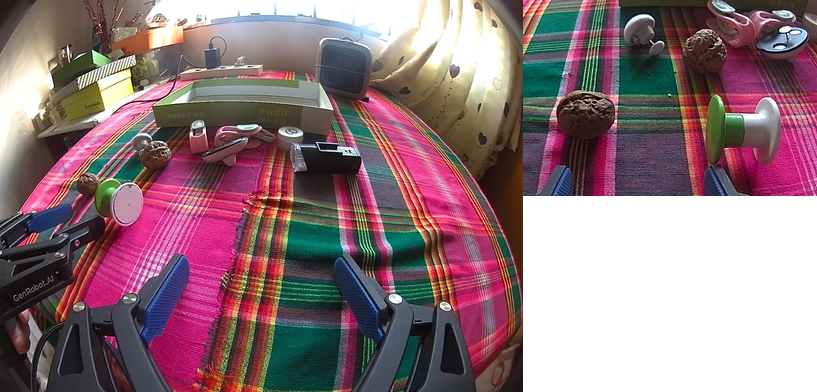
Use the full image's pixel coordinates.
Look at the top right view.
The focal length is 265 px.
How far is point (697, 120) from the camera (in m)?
0.148
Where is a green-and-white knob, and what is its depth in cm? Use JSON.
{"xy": [742, 128], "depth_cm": 11.2}
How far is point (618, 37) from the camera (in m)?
0.203
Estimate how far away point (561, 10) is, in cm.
23.8
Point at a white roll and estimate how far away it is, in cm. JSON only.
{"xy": [815, 25], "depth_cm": 19.9}
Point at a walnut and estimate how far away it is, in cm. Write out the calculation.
Pixel: (586, 113)
Edge pixels: (555, 112), (615, 118)
Size in the image = √((615 - 555)² + (118 - 112)²) = 60 px
Actual size ≈ 3.0 cm
Depth = focal length × actual size / size in the image = 265 × 3.0 / 60 = 13.2 cm
